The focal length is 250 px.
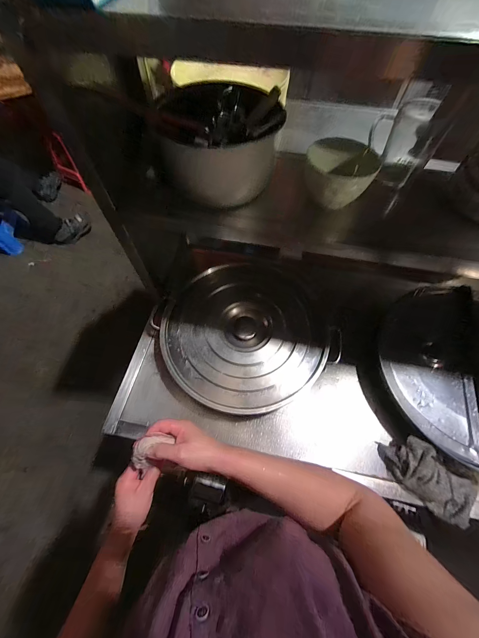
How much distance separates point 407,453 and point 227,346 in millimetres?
438

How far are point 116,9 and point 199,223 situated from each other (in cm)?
56.9

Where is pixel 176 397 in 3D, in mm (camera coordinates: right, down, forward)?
(-153, 190, 601)

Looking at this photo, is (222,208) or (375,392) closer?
(222,208)

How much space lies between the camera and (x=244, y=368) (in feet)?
1.908

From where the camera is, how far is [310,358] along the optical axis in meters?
0.592

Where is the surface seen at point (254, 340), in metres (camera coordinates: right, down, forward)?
(0.038, 0.053, 0.620)

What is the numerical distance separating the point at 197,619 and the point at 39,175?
2609mm

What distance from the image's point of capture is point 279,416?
0.584m

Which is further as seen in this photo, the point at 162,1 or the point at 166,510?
the point at 166,510

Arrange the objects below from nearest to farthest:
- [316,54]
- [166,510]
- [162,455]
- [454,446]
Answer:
[162,455] → [316,54] → [454,446] → [166,510]

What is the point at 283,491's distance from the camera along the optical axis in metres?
0.336

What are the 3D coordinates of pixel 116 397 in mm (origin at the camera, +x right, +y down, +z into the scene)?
(-296, 191, 601)

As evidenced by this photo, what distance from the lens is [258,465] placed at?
35.1 cm

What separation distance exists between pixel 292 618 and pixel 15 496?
1.563 metres

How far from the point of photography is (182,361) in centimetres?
58.2

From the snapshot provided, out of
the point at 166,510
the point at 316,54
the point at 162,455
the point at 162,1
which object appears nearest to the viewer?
the point at 162,455

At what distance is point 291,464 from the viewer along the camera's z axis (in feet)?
1.154

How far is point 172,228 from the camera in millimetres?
769

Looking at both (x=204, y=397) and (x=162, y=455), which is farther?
(x=204, y=397)

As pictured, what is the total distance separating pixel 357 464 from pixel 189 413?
15.40 inches

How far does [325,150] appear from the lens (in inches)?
17.62

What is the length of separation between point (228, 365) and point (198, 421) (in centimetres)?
14.6
